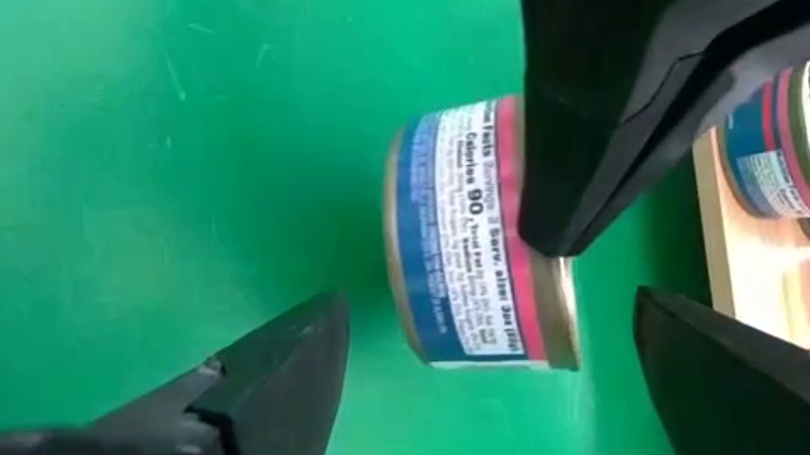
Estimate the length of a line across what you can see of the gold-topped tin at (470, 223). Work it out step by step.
Real size ≈ 6.7 cm
Opposite edges: (448, 109), (498, 364)
Size in the image = √((498 - 448)² + (364 - 109)²) = 260 px
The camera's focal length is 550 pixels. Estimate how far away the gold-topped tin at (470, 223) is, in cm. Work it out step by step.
Distance = focal length × real size / size in the image = 550 × 6.7 / 260 = 14.2 cm
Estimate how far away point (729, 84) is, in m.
0.111
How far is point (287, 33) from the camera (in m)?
0.200
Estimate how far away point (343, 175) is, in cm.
20.5
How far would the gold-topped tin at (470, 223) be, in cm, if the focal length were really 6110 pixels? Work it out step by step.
Distance = focal length × real size / size in the image = 6110 × 6.7 / 260 = 157.4 cm
